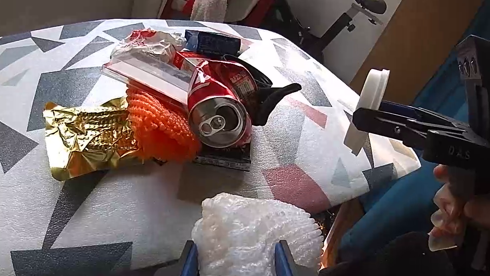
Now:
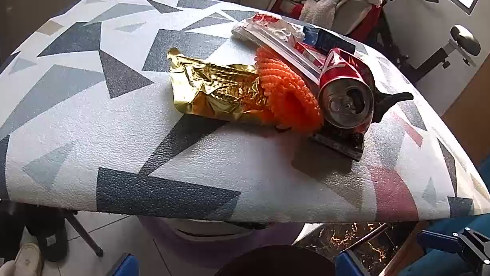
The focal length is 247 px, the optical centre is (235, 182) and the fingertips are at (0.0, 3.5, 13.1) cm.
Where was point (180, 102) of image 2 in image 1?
[56, 169]
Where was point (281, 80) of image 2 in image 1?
[143, 121]
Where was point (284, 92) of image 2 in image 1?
[148, 132]
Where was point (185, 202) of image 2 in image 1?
[88, 265]
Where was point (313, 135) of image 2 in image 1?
[195, 159]
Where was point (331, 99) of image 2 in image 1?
[202, 122]
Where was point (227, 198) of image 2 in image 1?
[122, 251]
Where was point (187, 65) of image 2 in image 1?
[61, 121]
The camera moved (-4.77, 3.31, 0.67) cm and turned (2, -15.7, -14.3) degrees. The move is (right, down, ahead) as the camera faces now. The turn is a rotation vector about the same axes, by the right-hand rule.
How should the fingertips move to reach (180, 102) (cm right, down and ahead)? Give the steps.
Match in image 1: (56, 169)
Lens distortion: too large to triangulate
Estimated depth ~ 19.7 cm
Right of the camera ~ -4.6 cm
Down from the camera ~ -6.8 cm
From the fingertips = (right, down, depth) - fingertips = (-4.6, -6.8, 19.7) - (0.0, 3.5, 13.1) = (-4.6, -10.3, 6.6) cm
Is that point where the fingertips would close? no
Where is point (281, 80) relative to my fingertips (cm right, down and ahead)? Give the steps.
Match in image 1: (143, 121)
Lens distortion: too large to triangulate
Estimated depth ~ 19.8 cm
Right of the camera ~ 4.0 cm
Down from the camera ~ -8.8 cm
From the fingertips = (right, down, depth) - fingertips = (4.0, -8.8, 19.8) - (0.0, 3.5, 13.1) = (4.0, -12.3, 6.7) cm
Is that point where the fingertips would close? no
